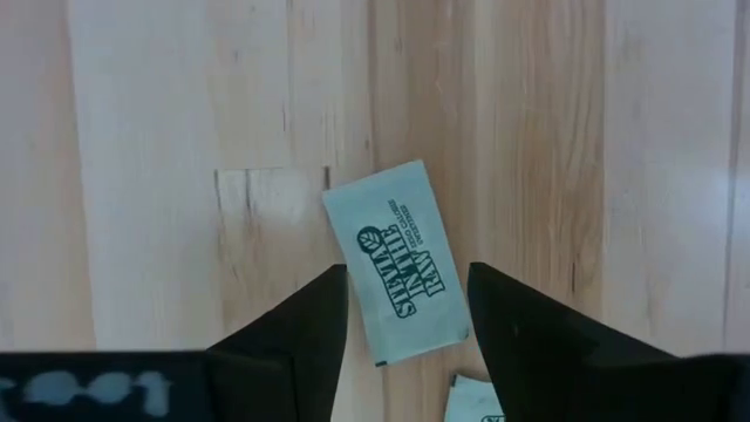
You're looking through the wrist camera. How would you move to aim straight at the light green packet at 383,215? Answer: Before approaching the light green packet at 383,215, the arm must first move 0.8 cm to the left and 1.2 cm up.
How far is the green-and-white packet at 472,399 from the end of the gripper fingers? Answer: Measured from the fingertips, the green-and-white packet at 472,399 is 5.4 cm away.
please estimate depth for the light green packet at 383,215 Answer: From the lens, the light green packet at 383,215 is about 12.6 cm away.
